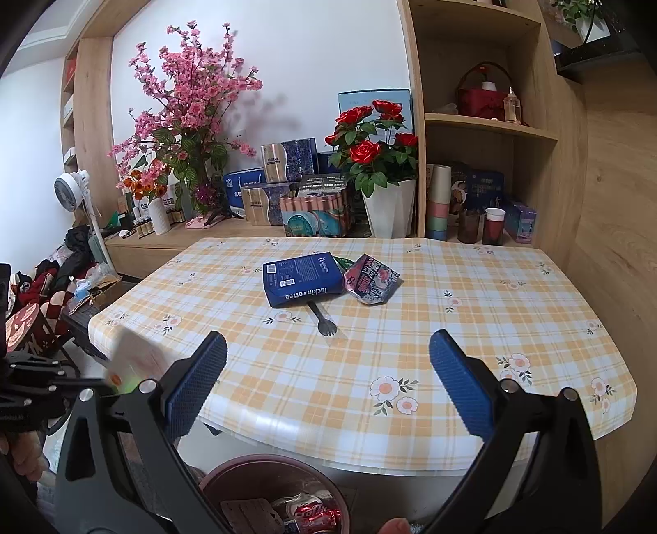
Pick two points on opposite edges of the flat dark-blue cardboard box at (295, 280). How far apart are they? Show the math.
Real span: about 15.2 cm
Opposite edges: (263, 287), (342, 272)
Span in pixels = sqrt((342 - 263)^2 + (287 - 272)^2) = 80 px
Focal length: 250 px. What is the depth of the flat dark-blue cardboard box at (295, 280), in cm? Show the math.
Depth = focal length * real span / span in pixels = 250 * 15.2 / 80 = 47.5 cm
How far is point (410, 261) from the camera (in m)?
0.58
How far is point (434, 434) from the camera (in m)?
0.22
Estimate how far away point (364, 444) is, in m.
0.23
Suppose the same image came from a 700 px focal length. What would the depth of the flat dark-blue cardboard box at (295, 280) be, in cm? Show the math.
Depth = focal length * real span / span in pixels = 700 * 15.2 / 80 = 133.0 cm
